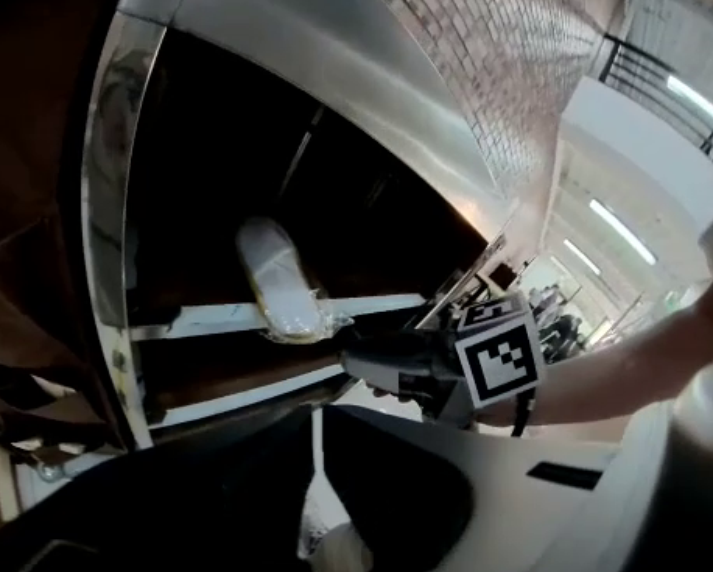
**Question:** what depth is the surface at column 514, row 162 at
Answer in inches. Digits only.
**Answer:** 64.4

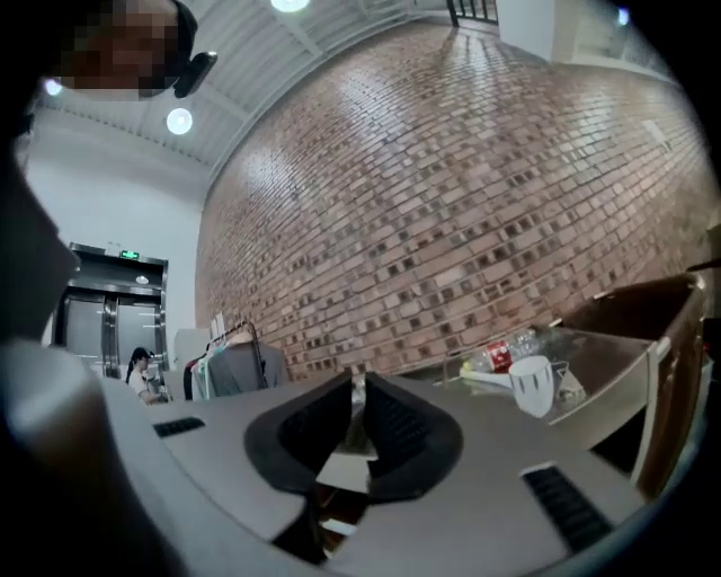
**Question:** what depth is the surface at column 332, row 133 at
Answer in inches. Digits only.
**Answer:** 41.4

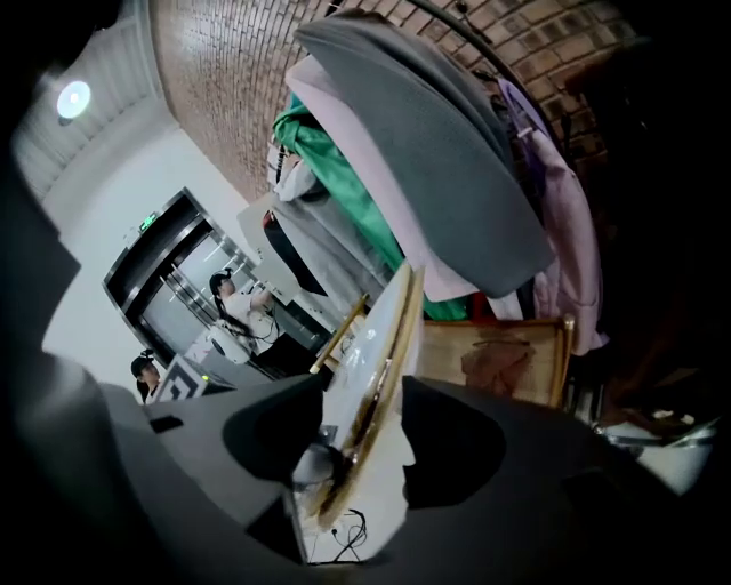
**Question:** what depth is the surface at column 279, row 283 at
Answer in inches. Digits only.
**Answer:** 55.8

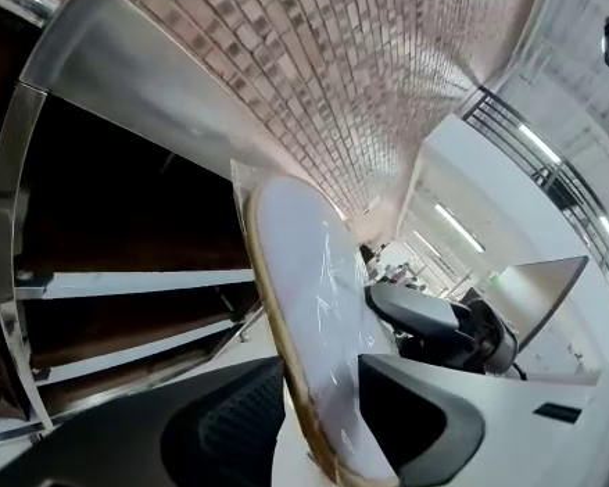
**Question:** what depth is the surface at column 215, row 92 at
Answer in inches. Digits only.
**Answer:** 6.4

